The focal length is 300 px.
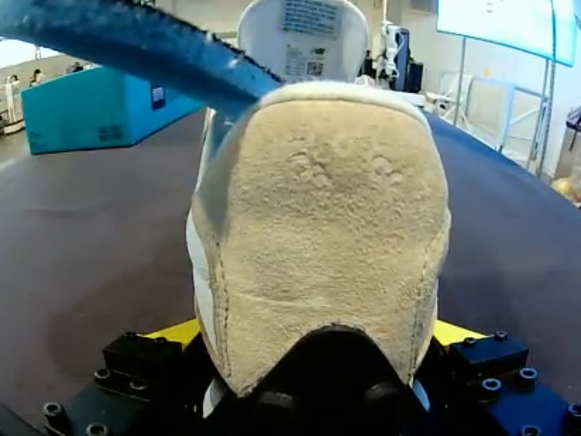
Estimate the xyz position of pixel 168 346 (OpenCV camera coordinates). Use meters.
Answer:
(-0.037, 0.038, 0.077)

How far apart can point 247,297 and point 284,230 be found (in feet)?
0.06

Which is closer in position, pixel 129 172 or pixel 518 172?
pixel 129 172

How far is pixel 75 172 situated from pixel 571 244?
604 mm

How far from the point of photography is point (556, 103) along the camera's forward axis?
194.6 cm

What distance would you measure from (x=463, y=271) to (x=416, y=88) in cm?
432.9

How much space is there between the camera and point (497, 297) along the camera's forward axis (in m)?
0.15

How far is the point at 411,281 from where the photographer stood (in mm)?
69

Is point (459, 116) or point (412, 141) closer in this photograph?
point (412, 141)

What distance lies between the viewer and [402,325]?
7.0 cm

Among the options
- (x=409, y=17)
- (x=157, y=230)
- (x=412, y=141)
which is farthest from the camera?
(x=409, y=17)

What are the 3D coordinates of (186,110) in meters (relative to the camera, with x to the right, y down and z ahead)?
(-0.241, -0.241, 0.623)

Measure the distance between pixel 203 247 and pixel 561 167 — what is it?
3.37m

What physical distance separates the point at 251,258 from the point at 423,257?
43mm

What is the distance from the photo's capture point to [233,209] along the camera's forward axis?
72 millimetres

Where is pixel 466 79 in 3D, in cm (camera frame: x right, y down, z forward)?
(225.6, -179.9, 308.5)

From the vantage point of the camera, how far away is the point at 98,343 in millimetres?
127

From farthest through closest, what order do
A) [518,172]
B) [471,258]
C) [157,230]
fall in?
[518,172] > [157,230] > [471,258]

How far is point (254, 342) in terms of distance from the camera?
0.233ft

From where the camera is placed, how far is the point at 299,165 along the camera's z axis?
67mm

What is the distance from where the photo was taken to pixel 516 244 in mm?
202

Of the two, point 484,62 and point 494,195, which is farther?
point 484,62

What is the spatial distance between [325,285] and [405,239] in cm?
2.3
